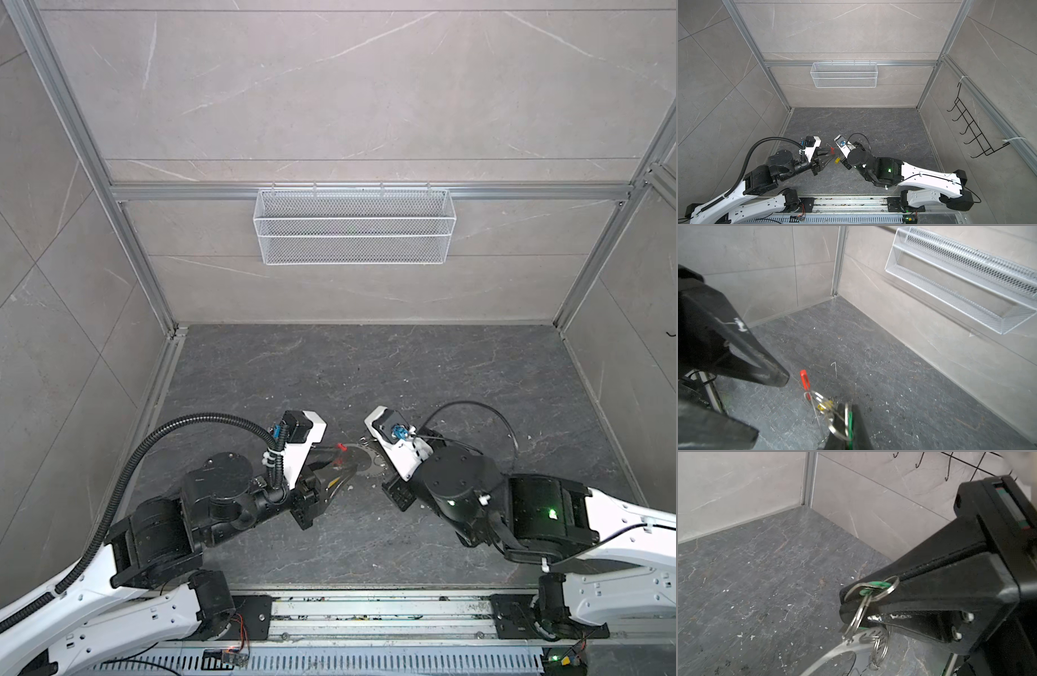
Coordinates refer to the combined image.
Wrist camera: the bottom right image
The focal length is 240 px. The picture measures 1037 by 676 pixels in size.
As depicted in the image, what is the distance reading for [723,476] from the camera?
67.4 cm

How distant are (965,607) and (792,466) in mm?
885

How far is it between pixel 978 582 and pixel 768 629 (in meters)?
0.48

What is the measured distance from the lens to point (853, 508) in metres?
0.91

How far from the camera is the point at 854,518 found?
92.0cm

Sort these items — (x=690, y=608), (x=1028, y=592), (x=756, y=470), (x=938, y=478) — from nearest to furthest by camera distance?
(x=1028, y=592)
(x=690, y=608)
(x=938, y=478)
(x=756, y=470)

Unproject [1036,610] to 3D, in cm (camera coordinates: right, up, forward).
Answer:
(7.7, -1.9, 10.1)

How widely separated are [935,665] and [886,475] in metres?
0.56

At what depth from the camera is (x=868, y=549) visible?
825 millimetres

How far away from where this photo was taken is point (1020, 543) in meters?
0.10

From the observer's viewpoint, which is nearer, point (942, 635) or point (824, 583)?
point (942, 635)

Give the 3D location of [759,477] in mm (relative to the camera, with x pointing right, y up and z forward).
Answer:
(-316, 259, 773)

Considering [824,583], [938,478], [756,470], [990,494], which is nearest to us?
[990,494]

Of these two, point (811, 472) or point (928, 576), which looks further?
point (811, 472)

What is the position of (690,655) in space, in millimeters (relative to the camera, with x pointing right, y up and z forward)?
(-305, -157, 415)

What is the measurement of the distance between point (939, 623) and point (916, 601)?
0.04m

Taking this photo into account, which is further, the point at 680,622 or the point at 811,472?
the point at 811,472

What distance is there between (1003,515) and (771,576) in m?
0.58

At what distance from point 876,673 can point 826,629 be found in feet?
0.47

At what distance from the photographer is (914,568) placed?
0.382 feet

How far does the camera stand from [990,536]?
0.11 m

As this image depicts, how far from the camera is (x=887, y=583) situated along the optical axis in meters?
0.12

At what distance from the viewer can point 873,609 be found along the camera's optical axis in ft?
0.39
